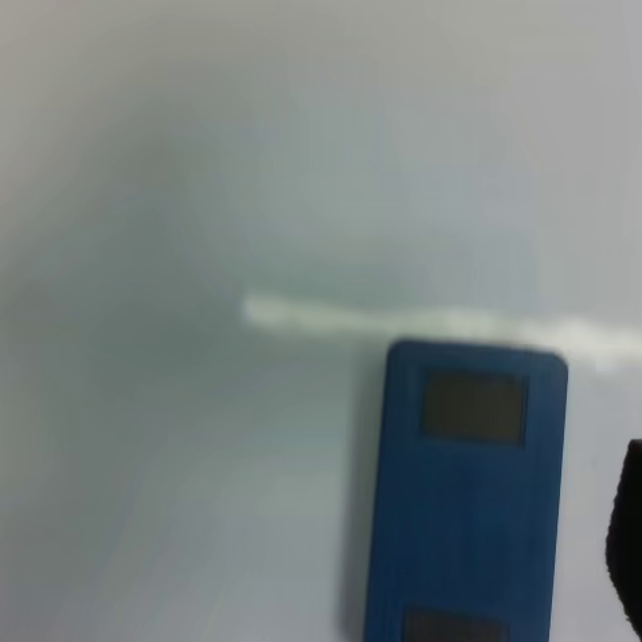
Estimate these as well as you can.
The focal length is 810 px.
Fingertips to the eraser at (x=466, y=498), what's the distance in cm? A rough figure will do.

14 centimetres

